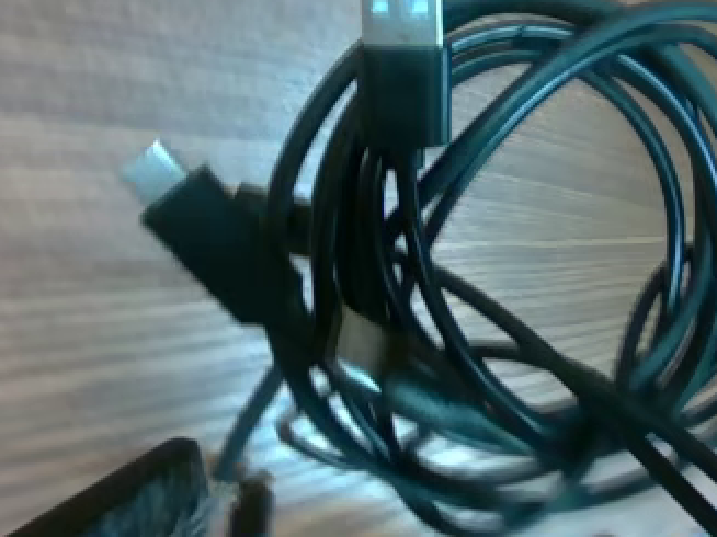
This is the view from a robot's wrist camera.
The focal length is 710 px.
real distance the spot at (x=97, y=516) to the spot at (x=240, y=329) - 17.7 cm.
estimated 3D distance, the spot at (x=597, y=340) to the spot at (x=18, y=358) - 30.8 cm.
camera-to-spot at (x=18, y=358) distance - 21.1 cm.
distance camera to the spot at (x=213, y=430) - 25.7 cm.
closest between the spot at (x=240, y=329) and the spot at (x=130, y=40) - The spot at (x=130, y=40).
